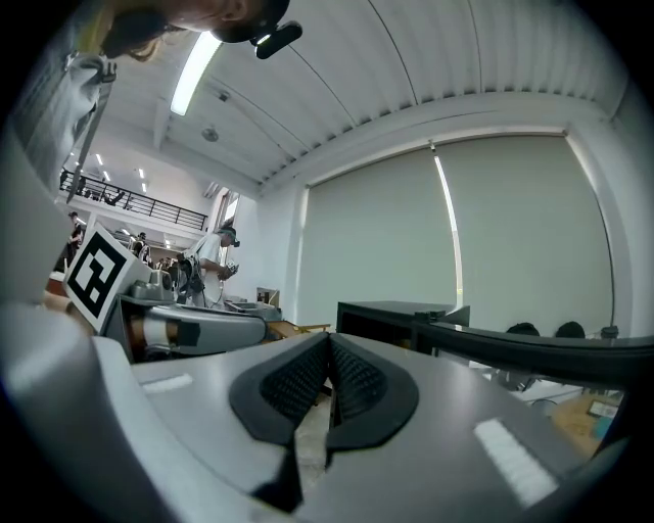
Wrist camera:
Prompt: What distance is the fridge at [388, 319] from the camera at (metres)?
Response: 0.39 metres

Prompt: Is it the case that the spot at pixel [457, 163] is closer to the camera than the spot at pixel [301, 223]? Write 1 for yes and 0 for no.
Response: 1

Prompt: How far is the spot at pixel [329, 199] to the fridge at [388, 319] (metres)?
Response: 1.80 metres

Prompt: depth of the spot at pixel [316, 167]
[metres]
Response: 1.95 metres

Prompt: Could you estimate how far the spot at pixel [460, 246] is from the camera (metres)?
Response: 1.02 metres

Prompt: Measure the spot at pixel [380, 282] to the spot at pixel [460, 246], straight line. [metres]
Response: 0.75 metres

Prompt: For this photo, is the spot at pixel [306, 290] or the spot at pixel [380, 282] closer to the camera?
Response: The spot at pixel [380, 282]

Prompt: Estimate the distance between the camera and the spot at pixel [329, 199]. [metres]
Response: 1.93 metres

